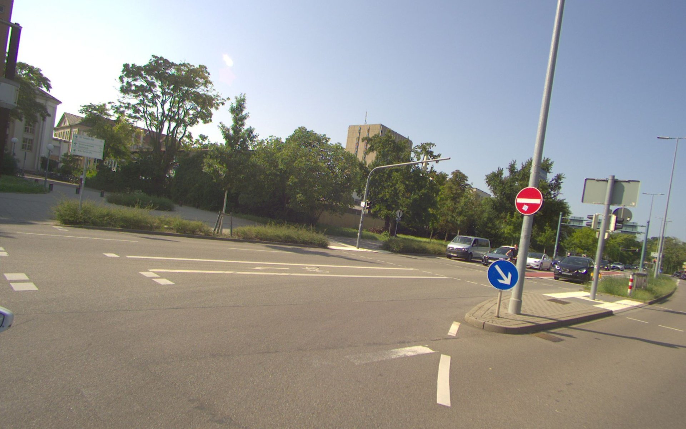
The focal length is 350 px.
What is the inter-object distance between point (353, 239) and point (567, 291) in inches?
649

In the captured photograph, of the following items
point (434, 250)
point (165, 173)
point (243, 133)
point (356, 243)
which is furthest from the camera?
point (165, 173)

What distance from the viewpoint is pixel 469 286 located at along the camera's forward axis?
40.9 feet

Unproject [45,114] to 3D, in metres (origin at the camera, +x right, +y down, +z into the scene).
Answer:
(-54.22, -19.17, 63.99)

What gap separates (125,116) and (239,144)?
130 feet

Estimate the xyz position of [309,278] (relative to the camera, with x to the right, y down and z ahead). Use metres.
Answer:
(-0.93, 1.39, 9.31)

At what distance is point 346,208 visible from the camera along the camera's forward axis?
31.9m

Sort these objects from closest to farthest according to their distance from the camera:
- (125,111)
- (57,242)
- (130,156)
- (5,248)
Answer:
1. (5,248)
2. (57,242)
3. (125,111)
4. (130,156)

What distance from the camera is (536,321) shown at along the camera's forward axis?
7.21 metres

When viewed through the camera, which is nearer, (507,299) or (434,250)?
(507,299)

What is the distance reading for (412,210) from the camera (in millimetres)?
36825

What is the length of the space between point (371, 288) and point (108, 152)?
51.2 m

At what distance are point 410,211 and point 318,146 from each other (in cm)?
1463

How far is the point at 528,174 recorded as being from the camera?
6564 cm

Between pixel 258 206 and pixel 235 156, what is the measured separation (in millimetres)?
20511

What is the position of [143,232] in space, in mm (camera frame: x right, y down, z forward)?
(-8333, 326, 14578)

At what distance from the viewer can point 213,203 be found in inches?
1323

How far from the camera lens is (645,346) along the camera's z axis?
22.7ft

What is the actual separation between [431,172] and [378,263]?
1093 inches

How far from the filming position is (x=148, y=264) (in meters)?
8.16

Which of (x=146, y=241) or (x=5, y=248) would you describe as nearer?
(x=5, y=248)

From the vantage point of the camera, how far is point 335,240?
85.2 ft

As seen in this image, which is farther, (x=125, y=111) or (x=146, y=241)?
(x=125, y=111)
